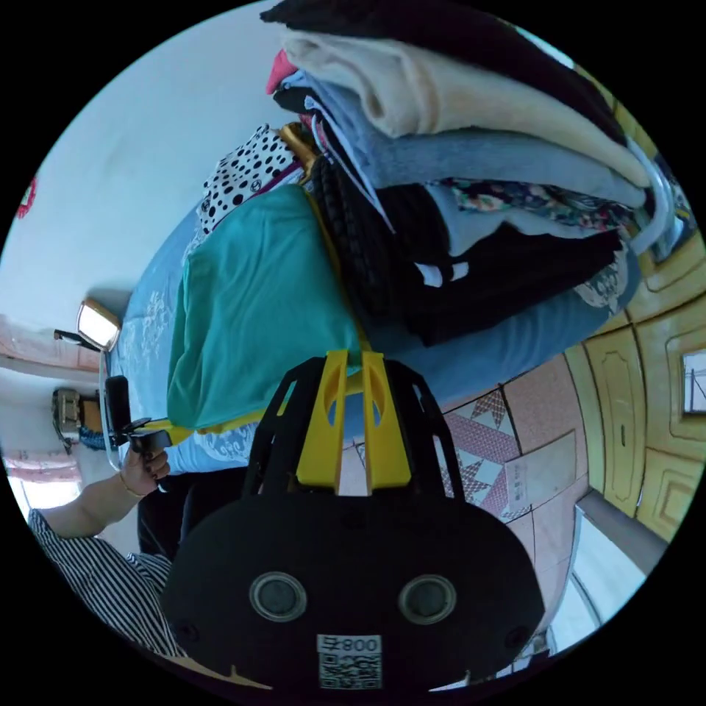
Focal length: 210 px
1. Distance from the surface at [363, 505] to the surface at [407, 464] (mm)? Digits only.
22
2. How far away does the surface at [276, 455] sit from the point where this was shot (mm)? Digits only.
64
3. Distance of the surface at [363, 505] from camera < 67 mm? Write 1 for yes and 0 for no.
1
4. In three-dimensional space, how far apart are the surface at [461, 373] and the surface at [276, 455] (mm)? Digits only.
234
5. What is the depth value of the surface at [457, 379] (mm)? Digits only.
238
